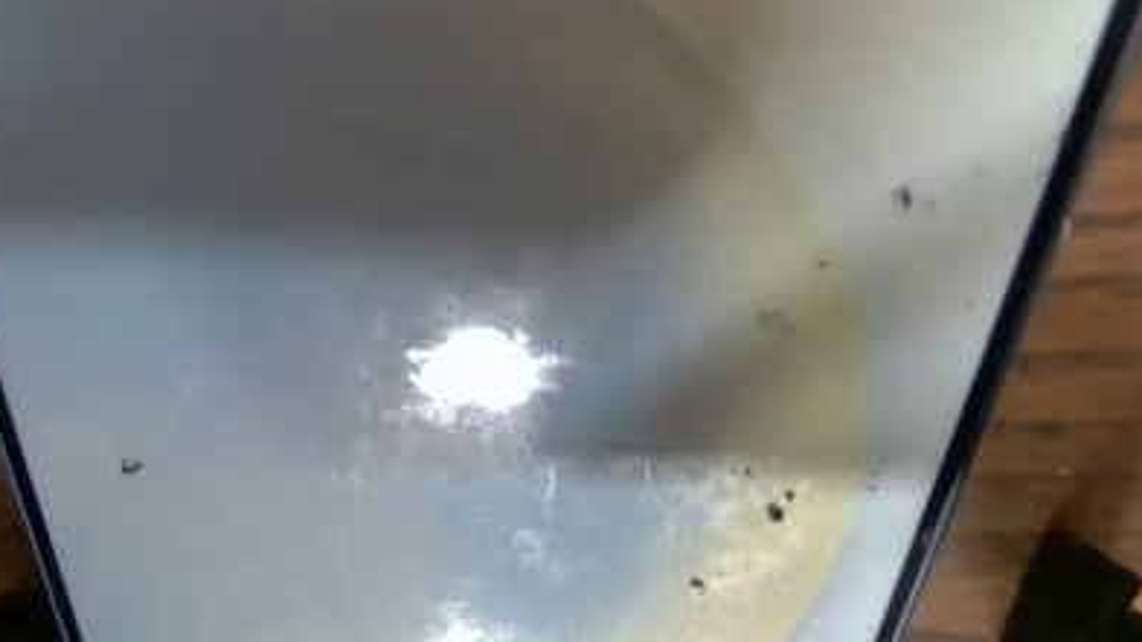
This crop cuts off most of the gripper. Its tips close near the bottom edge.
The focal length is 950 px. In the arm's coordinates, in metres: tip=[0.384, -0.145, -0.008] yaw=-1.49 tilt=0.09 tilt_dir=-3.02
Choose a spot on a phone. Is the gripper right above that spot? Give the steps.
Phone: pixel (495, 120)
Spot straight below the gripper: (510, 640)
Error right in the picture ≈ -0.001 m
Error up in the picture ≈ 0.056 m
Picture right, in the arm's axes = (cos(yaw), sin(yaw)) = (cos(-1.49), sin(-1.49)) = (0.081, -0.997)
Picture up, in the arm's axes = (-sin(yaw), cos(yaw)) = (0.997, 0.081)
Move = error right * picture right + error up * picture up = -0.001 * (0.081, -0.997) + 0.056 * (0.997, 0.081) = (0.056, 0.006) m
Goal = tip + move = (0.384, -0.145) + (0.056, 0.006) = (0.440, -0.139) m
Length of the move = sqrt(0.056^2 + 0.006^2) = 0.056 m
Lined up (within 0.02 m)? 0.056 >= 0.02, so no
